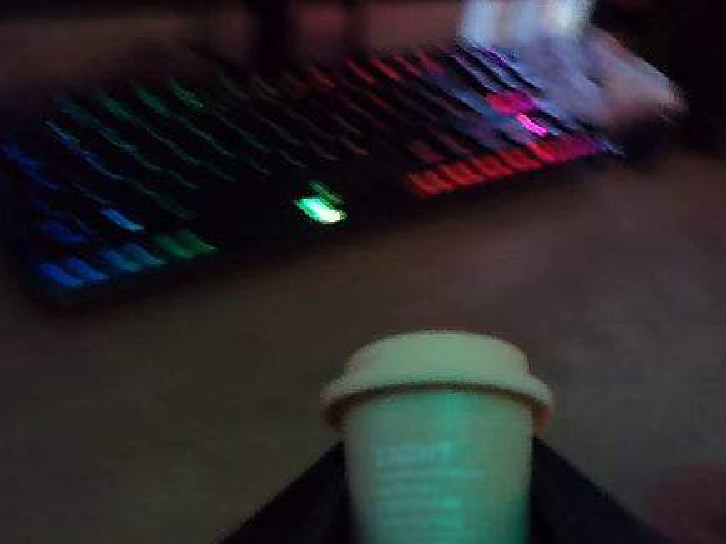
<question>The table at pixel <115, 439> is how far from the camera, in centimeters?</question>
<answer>28.2 cm.</answer>
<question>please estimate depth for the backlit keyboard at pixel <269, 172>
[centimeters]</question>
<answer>38.1 cm.</answer>
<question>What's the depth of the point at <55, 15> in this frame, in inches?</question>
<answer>12.7 in.</answer>
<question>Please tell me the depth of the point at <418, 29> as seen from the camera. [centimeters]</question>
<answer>59.5 cm.</answer>
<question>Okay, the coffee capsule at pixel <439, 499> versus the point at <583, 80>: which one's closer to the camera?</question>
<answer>The coffee capsule at pixel <439, 499>.</answer>
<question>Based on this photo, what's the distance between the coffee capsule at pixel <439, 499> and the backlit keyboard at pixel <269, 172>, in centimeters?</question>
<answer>29.7 cm.</answer>
